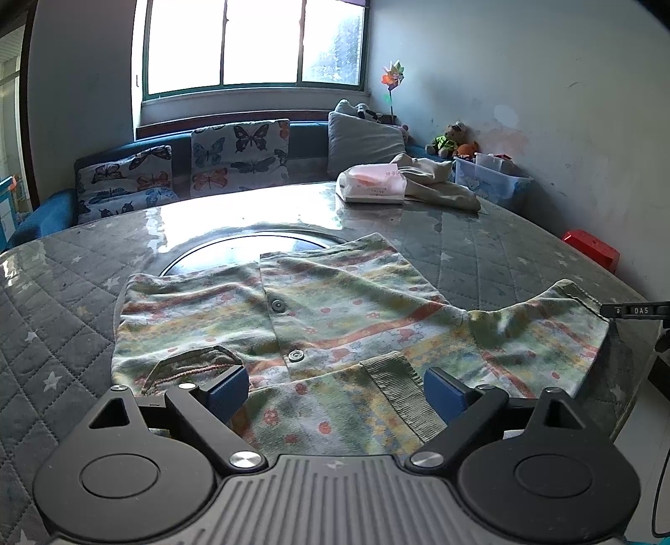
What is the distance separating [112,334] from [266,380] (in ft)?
0.577

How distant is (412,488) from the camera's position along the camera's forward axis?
0.051 meters

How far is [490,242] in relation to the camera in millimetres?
469

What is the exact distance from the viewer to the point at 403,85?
2.177m

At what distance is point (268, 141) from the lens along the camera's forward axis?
1.699m

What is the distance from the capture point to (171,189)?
1557 millimetres

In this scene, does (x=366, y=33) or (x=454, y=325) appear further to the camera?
(x=366, y=33)

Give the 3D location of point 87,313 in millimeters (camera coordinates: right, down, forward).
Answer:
(-278, 22, 264)

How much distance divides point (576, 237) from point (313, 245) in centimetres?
133.6

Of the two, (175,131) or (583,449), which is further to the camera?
(175,131)

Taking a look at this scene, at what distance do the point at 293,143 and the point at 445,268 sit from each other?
1791mm

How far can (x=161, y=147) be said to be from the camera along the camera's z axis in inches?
56.57

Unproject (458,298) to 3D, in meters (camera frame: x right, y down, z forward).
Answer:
(0.135, 0.005, 0.328)

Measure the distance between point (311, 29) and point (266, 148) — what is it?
162.8cm

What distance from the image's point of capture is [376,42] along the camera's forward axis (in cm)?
224.2

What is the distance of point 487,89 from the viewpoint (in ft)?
5.046

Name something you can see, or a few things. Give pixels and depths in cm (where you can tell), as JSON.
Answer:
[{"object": "crumpled beige cloth", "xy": [436, 180], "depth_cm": 64.5}, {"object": "round dark inset", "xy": [251, 247], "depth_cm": 40.6}, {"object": "cushioned bench", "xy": [171, 150], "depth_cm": 149.8}, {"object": "small green patterned button-up shirt", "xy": [327, 331], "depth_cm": 27.2}, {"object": "quilted grey table", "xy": [63, 319]}, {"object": "tissue pack", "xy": [373, 185], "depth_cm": 55.8}]

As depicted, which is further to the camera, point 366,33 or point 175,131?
point 366,33
